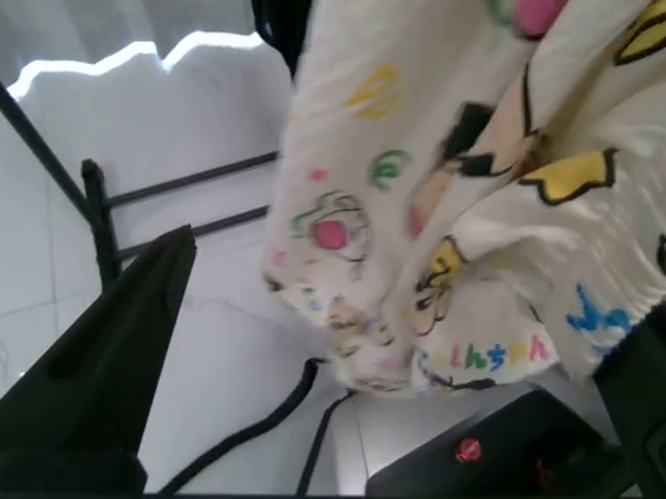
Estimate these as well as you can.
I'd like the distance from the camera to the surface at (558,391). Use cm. Approx. 54.5 centimeters
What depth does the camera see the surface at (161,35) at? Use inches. Approx. 47.2 inches
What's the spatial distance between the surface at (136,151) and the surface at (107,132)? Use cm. Approx. 9.9 centimeters
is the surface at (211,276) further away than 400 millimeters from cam Yes
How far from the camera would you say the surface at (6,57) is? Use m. Approx. 1.111 meters
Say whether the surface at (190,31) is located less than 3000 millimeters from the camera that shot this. Yes
